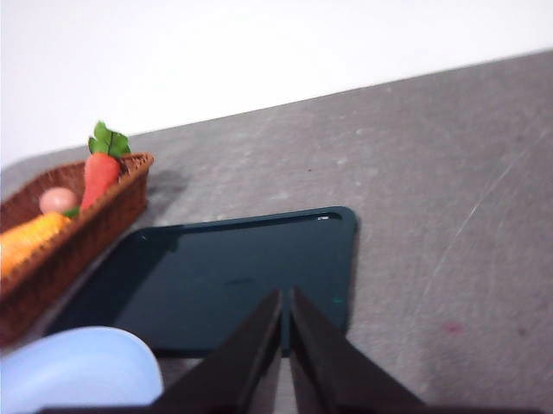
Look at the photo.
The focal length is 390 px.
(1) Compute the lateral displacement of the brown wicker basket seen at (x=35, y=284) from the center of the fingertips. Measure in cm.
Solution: left by 22.6 cm
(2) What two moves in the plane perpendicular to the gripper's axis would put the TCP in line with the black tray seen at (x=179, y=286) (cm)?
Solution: left by 9.3 cm / down by 12.1 cm
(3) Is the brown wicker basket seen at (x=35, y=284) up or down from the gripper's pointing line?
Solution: down
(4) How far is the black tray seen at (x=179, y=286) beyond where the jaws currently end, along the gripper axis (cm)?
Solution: 19.4 cm
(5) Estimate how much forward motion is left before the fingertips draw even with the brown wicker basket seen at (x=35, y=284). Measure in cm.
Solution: 20.3 cm
